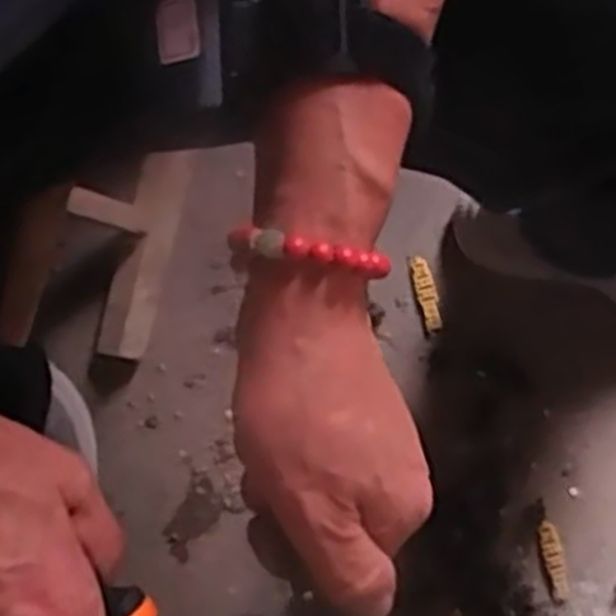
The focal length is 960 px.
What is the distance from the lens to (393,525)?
323mm

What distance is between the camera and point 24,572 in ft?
1.078

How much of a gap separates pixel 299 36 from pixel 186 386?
50.8 cm

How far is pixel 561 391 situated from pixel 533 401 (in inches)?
0.95

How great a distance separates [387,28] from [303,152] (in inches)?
1.90

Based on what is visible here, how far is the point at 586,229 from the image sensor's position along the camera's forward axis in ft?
2.193

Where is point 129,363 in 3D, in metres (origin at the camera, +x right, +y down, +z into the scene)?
(-0.138, 0.041, 0.782)

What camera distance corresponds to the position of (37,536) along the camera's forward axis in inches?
13.09

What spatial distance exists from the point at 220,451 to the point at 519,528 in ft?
0.793

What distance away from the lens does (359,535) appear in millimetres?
317

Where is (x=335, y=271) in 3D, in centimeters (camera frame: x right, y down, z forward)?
(0.9, -1.2, 30.3)

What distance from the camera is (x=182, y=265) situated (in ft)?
2.597

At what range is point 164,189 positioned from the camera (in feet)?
2.524

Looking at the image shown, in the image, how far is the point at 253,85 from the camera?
0.330 m

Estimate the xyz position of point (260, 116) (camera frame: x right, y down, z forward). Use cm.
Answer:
(-1.6, -6.6, 32.7)

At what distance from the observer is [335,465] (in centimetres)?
30.7

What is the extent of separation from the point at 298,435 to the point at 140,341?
0.480 meters
